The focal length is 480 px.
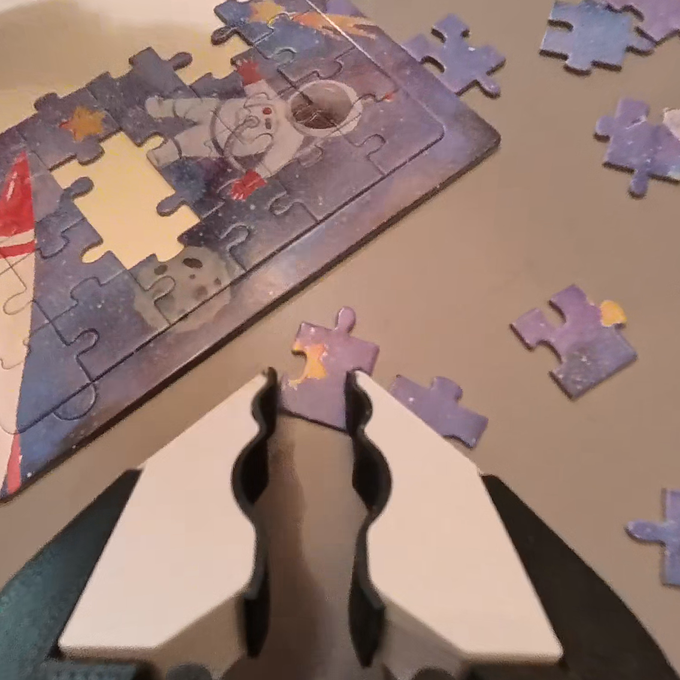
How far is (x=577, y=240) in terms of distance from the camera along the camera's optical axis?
181mm

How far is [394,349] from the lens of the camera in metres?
0.162

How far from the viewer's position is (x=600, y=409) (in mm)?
154

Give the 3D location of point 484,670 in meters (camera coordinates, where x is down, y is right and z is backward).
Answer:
(0.043, 0.019, -0.056)

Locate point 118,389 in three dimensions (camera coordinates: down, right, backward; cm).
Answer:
(1.9, -7.3, -15.2)

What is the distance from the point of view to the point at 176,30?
0.723 feet

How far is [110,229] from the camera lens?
179mm

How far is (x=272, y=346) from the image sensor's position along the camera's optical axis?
0.162 metres

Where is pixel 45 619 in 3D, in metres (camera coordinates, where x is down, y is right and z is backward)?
(0.039, -0.041, -0.058)

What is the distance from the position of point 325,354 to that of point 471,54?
13.9 centimetres

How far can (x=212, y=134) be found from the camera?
0.197 metres

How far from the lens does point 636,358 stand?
0.162 m

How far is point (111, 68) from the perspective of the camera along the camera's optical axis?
211 millimetres
